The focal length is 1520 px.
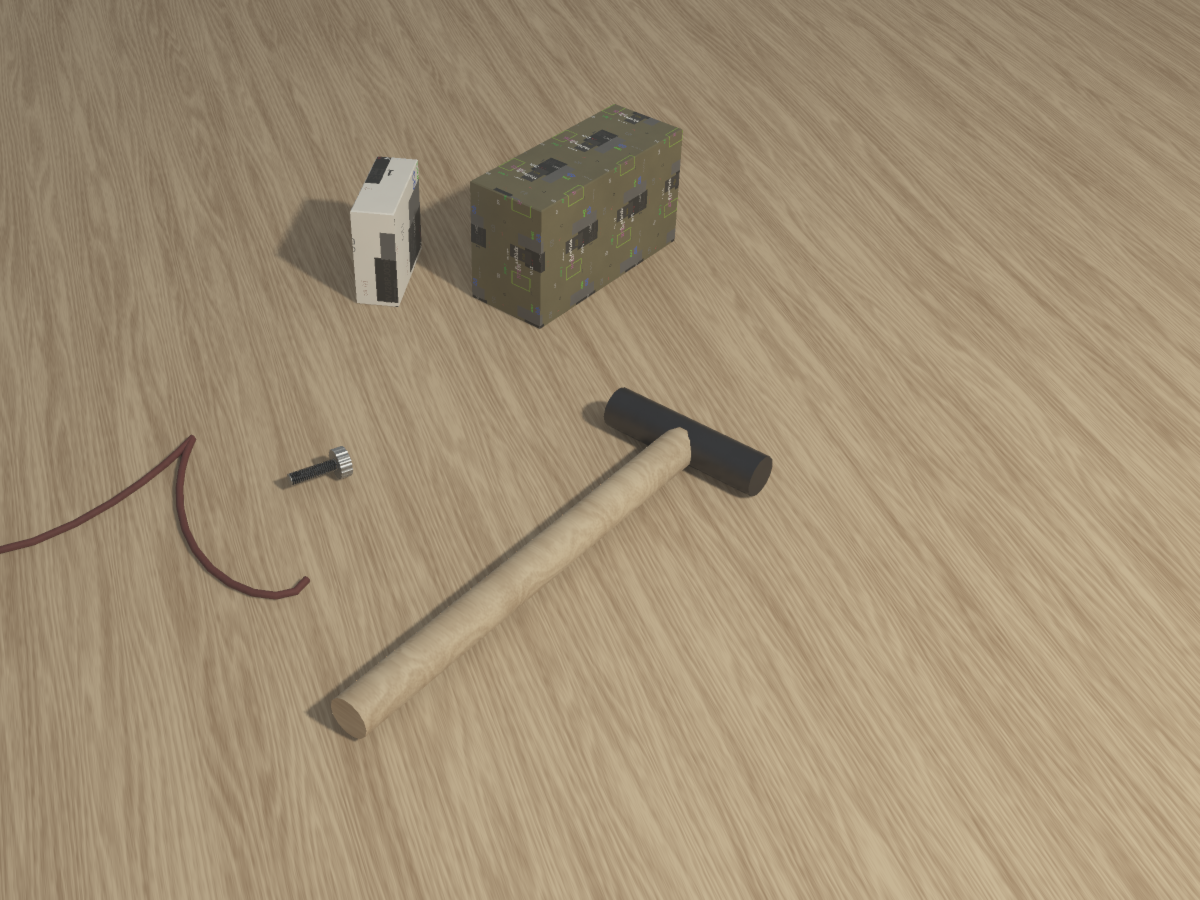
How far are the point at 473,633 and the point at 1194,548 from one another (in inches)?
17.12

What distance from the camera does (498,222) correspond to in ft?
3.39

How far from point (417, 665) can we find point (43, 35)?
0.92m

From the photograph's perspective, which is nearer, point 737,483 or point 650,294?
point 737,483

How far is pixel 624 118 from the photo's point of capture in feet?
3.65

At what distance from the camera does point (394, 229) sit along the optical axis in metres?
1.04

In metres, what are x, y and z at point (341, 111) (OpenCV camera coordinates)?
(-0.224, -0.294, 1.316)

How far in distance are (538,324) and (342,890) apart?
1.545 ft

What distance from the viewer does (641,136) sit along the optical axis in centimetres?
109.2

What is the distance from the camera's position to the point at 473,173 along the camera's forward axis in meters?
1.24

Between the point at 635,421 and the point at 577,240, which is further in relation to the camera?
the point at 577,240

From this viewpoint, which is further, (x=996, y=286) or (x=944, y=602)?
(x=996, y=286)

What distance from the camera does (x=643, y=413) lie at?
94.9 centimetres

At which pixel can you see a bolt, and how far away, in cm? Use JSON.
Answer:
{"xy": [334, 465], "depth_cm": 91.9}

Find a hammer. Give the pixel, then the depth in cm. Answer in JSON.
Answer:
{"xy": [553, 551], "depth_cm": 84.7}

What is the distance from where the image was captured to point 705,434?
93.1 centimetres

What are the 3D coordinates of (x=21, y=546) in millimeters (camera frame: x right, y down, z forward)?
(-330, 55, 865)

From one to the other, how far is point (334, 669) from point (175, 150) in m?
0.61

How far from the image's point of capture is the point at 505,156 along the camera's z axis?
1.26 m
